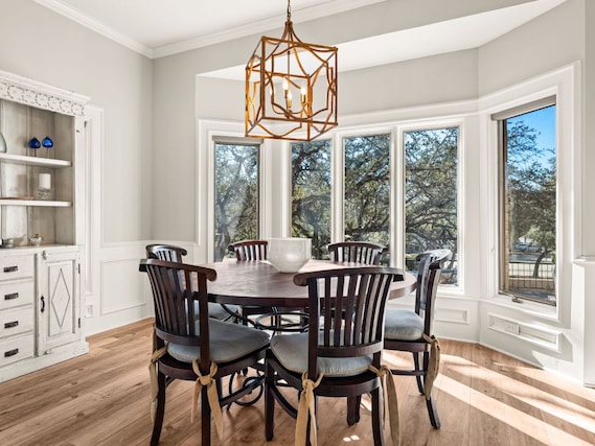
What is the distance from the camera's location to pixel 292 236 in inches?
185

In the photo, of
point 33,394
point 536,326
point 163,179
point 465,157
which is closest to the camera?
point 33,394

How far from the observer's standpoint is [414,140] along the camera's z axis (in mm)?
4172

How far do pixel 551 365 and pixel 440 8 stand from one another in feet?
9.76

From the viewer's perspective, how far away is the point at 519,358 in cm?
341

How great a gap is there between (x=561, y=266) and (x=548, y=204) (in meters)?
0.54

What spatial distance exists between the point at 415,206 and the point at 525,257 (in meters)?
1.10

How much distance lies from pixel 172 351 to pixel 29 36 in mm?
3158

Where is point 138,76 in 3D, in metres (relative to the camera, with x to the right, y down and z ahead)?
(-1.81, -1.66, 4.51)

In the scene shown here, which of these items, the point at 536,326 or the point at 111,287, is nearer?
the point at 536,326

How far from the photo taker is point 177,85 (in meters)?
4.57

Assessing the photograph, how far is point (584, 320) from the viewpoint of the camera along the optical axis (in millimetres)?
2914

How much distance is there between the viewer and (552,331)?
3.13 metres

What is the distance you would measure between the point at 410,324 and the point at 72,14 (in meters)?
4.03

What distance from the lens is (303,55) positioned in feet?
13.3

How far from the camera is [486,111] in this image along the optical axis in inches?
147

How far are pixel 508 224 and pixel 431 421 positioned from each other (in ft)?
6.99

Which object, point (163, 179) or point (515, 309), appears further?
point (163, 179)

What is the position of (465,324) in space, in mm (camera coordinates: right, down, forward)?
(1613, 973, 3892)

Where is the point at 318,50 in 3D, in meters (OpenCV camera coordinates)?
(0.12, -1.01, 2.35)

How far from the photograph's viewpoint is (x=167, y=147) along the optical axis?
15.2 feet

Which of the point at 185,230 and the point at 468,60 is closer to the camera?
the point at 468,60

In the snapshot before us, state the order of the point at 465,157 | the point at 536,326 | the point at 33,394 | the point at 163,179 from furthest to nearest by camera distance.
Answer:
the point at 163,179 > the point at 465,157 > the point at 536,326 > the point at 33,394
